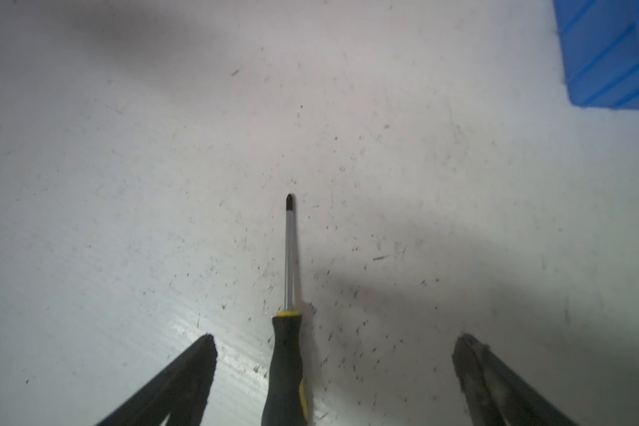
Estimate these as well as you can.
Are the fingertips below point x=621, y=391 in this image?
no

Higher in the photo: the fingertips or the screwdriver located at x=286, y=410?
the fingertips

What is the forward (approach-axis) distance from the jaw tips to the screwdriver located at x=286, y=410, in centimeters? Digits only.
1.0

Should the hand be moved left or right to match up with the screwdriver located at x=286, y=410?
left

